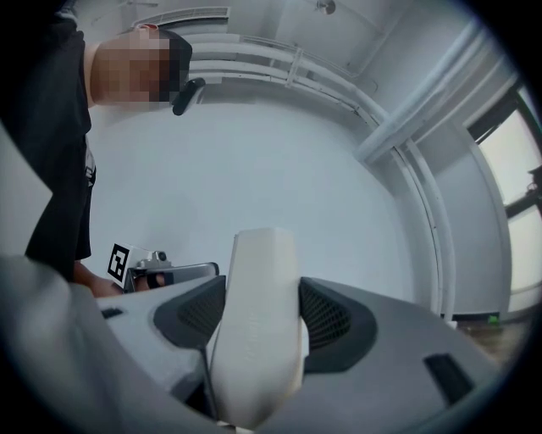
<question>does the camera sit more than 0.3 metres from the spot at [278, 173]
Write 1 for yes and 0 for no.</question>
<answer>1</answer>
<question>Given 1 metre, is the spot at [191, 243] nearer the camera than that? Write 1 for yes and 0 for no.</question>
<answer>1</answer>
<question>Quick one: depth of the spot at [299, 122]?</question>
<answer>about 1.124 metres</answer>
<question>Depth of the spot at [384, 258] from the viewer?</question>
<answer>about 0.852 metres</answer>
